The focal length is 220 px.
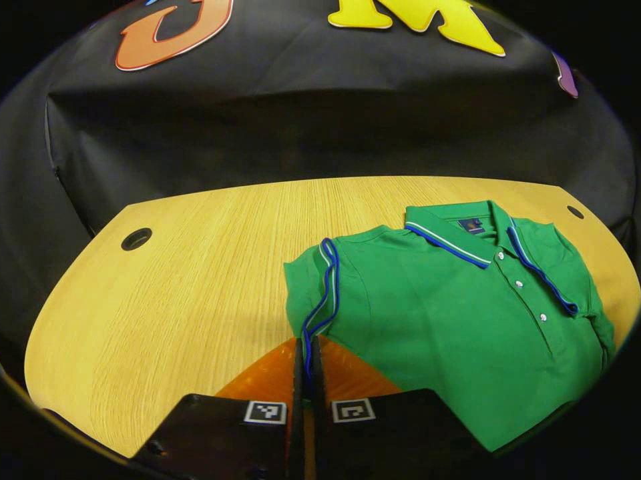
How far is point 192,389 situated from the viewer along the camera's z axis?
0.278ft

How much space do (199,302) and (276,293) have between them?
6.3 centimetres

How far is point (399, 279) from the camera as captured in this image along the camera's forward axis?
0.166 metres

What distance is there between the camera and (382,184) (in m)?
0.293

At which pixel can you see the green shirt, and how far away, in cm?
(454,320), 13.1 cm

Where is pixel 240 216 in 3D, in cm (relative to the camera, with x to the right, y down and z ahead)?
(-9.2, -3.2, 23.5)

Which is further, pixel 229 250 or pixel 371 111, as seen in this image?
pixel 371 111

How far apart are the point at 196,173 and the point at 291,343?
13.60 inches

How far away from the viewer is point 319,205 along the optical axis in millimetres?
249

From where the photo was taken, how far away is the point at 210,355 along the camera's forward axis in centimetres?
10.8

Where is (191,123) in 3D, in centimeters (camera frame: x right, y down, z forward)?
(-19.7, -21.4, 24.6)

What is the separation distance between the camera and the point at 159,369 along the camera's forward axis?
0.295ft

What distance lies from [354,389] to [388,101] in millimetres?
371

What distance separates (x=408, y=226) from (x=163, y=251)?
265 mm

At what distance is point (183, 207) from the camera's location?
0.263 metres

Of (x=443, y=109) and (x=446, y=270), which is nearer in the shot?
(x=446, y=270)

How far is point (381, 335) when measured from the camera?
13.0 cm

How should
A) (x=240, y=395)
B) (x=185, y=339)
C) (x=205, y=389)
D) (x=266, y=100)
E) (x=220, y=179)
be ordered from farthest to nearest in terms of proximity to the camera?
(x=220, y=179) > (x=266, y=100) > (x=185, y=339) > (x=205, y=389) > (x=240, y=395)
